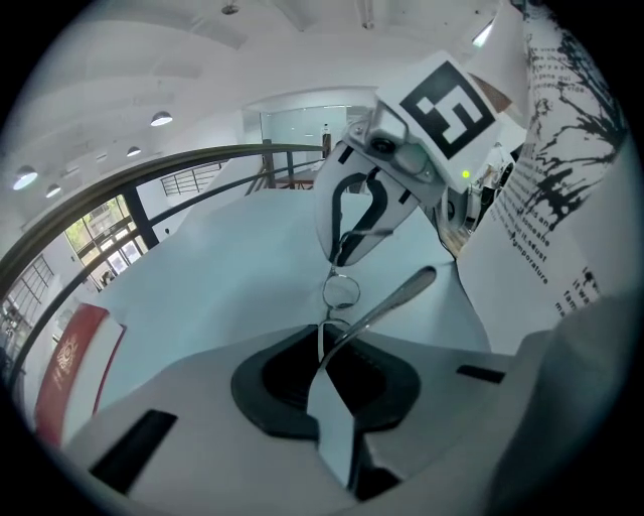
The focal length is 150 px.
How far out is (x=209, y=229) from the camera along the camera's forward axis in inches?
16.00

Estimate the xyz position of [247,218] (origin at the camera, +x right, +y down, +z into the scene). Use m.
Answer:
(-0.240, -0.118, 0.460)

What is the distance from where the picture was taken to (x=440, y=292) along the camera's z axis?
20.7cm

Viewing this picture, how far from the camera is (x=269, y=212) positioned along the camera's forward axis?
1.616 feet

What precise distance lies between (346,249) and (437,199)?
0.102m

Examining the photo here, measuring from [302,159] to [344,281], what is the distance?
14.303 ft

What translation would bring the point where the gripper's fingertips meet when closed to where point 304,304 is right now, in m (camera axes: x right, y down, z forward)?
(-0.030, 0.016, 0.091)

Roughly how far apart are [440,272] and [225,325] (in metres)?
0.364

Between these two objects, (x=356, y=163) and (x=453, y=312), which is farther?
(x=453, y=312)

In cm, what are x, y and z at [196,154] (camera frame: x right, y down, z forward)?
(-60.1, -48.4, 53.2)

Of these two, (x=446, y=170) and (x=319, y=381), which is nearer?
(x=446, y=170)

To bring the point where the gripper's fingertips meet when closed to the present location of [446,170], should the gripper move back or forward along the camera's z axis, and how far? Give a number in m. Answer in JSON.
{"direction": "back", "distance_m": 0.024}

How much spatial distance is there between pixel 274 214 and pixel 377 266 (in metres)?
0.364

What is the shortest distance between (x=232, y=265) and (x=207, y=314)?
0.111 metres

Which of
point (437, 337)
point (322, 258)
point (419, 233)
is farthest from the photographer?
point (419, 233)

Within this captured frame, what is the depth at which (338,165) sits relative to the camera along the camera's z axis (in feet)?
0.404

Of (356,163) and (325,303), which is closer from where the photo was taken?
(356,163)

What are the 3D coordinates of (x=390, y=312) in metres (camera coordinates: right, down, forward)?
(0.095, 0.079, 0.186)

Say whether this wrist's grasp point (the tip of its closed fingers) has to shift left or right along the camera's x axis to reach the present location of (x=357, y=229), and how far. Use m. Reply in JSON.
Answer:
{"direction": "right", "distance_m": 0.030}

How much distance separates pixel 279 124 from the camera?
3881 millimetres

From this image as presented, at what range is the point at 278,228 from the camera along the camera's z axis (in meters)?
0.391

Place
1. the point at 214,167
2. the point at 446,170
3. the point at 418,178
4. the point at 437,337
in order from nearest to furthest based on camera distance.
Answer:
the point at 446,170 → the point at 418,178 → the point at 437,337 → the point at 214,167

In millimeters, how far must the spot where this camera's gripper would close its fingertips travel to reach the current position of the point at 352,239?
82

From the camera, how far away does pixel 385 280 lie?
0.768 feet

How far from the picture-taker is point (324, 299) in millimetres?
208

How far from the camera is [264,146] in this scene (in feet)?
3.272

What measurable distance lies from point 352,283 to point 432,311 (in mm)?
126
